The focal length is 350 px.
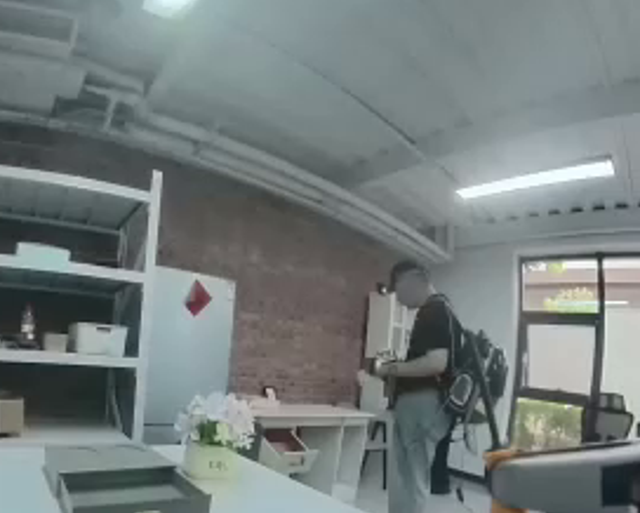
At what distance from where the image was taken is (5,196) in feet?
4.73

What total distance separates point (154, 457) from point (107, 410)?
156.9 centimetres

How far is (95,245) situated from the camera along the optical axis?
6.574ft

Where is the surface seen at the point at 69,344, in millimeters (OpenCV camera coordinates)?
(-1157, 354, 1370)

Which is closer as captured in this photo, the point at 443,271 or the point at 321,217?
the point at 321,217

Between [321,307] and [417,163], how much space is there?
1.47 m

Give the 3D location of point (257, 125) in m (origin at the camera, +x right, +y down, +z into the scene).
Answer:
(-0.436, -1.052, 2.999)

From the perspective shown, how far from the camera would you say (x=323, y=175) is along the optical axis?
3.83 meters

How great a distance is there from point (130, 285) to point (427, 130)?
2.56 metres

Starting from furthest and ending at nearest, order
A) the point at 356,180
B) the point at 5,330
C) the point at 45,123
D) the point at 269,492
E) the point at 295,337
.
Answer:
the point at 356,180, the point at 295,337, the point at 45,123, the point at 5,330, the point at 269,492

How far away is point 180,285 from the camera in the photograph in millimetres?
1788

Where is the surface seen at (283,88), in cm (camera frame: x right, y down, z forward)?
(-18.4, -116.6, 261.8)

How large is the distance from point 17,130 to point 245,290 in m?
2.01

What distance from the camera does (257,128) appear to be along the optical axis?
9.961ft

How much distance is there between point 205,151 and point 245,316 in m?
1.25

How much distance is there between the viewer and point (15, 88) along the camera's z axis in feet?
5.31

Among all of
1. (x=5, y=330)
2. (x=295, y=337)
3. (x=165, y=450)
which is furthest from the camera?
(x=295, y=337)

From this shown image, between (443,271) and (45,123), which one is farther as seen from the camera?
(443,271)

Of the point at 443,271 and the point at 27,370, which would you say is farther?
the point at 443,271

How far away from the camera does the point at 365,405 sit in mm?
3616

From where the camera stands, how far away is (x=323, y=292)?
3537 millimetres

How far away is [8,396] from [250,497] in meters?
1.40

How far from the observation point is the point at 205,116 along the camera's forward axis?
279.7 centimetres
